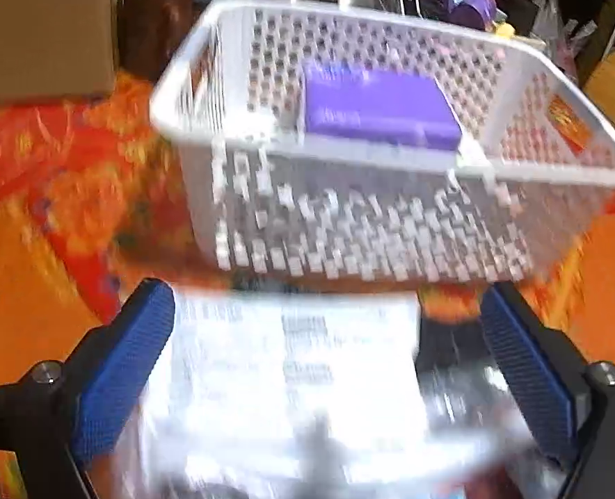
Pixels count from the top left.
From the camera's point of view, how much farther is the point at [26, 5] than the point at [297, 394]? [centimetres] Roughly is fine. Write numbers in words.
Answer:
eight centimetres
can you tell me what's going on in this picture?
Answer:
a blurry view past two gripper fingers shows a white package with printing on it in front of a white basket holding a purple box-shaped item, all on a red and orange patterned cloth.
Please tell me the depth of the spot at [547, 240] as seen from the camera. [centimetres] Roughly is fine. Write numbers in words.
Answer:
twenty-five centimetres
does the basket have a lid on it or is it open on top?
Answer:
it's open on top, with no lid on it.
